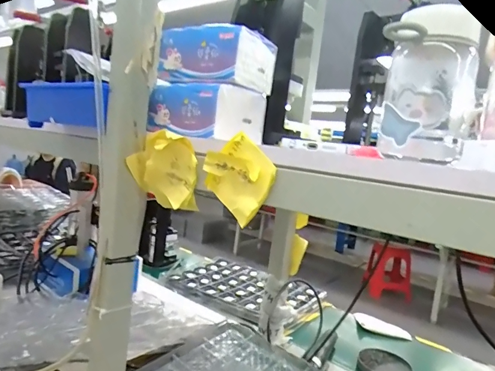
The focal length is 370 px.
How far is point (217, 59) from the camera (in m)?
0.48
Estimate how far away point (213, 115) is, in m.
0.48
